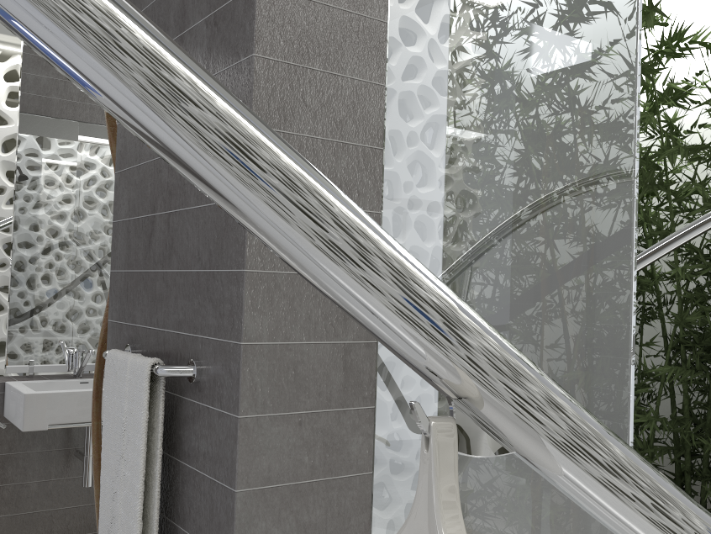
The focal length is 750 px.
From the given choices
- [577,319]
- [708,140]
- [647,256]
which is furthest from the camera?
[708,140]

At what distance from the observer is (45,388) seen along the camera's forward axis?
3282mm

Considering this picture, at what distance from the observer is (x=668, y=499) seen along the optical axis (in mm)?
553

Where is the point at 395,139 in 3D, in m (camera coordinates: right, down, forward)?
(0.08, -0.27, 1.57)

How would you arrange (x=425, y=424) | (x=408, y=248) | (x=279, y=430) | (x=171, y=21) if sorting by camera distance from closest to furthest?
(x=425, y=424) < (x=279, y=430) < (x=408, y=248) < (x=171, y=21)

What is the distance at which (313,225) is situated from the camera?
0.46m

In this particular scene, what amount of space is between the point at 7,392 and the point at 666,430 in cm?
350

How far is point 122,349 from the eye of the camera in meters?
1.81

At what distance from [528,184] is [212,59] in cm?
80

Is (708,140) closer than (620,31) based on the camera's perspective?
No

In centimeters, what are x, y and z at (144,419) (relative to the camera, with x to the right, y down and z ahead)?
(-43, 31, 151)

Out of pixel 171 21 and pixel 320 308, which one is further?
pixel 171 21

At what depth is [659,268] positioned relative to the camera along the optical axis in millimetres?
5220

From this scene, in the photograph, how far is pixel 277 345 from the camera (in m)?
1.40

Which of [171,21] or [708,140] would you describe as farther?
[708,140]

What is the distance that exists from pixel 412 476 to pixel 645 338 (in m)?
4.16

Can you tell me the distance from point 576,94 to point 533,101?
0.17m

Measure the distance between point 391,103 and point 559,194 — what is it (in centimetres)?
56

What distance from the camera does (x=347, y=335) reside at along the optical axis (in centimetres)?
149

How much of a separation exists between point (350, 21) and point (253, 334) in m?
0.66

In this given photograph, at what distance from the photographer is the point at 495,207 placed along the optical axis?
5.71ft

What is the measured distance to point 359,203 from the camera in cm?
151

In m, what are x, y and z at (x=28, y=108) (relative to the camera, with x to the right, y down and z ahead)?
(-1.50, -0.73, 3.41)
